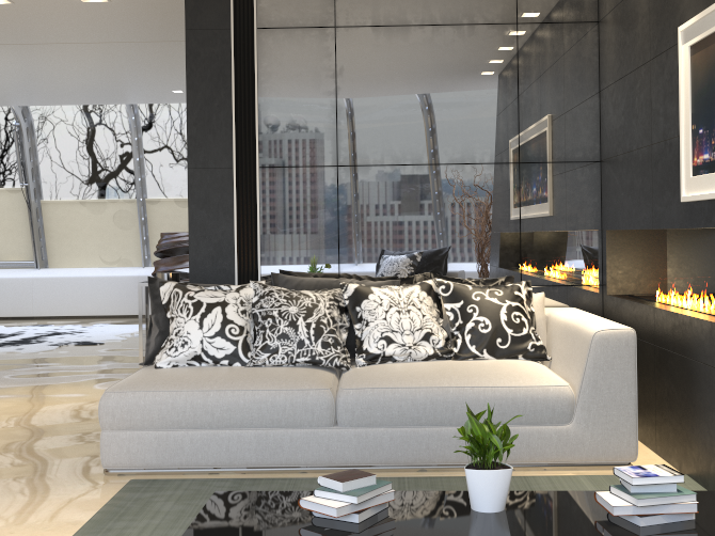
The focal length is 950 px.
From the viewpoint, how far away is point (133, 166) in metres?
13.4

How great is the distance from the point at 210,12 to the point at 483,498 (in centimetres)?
382

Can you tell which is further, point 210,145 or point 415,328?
point 210,145

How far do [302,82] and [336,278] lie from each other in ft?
4.10

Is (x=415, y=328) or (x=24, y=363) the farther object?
(x=24, y=363)

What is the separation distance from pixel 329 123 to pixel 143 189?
8.38 m

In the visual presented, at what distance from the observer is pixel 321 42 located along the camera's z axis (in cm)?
593

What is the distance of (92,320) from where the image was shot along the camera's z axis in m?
13.4

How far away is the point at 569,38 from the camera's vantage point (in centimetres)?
591

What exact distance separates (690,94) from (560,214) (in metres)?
1.78

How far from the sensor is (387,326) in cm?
519

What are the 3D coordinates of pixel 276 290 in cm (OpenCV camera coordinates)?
(-45, 13, 529)

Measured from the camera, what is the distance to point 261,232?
19.6 feet

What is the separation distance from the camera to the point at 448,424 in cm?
461

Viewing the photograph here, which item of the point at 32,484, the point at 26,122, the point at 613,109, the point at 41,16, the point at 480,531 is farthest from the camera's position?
the point at 26,122

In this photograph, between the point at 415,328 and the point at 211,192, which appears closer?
the point at 415,328

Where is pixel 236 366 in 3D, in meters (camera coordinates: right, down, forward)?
(-0.65, 0.53, 5.10)

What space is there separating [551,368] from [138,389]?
2245mm

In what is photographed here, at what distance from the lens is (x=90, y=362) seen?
8901 mm

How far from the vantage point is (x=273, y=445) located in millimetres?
4610

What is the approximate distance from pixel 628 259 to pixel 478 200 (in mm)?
988

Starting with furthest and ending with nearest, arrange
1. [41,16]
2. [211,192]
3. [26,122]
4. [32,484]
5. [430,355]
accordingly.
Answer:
1. [26,122]
2. [41,16]
3. [211,192]
4. [430,355]
5. [32,484]

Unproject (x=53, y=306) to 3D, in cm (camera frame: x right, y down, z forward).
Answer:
(-437, 56, 1364)
